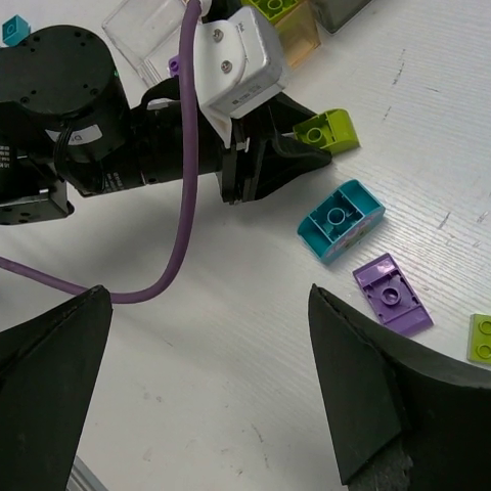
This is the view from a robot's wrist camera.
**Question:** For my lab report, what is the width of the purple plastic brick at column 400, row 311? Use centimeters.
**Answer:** About 3.0 centimeters across.

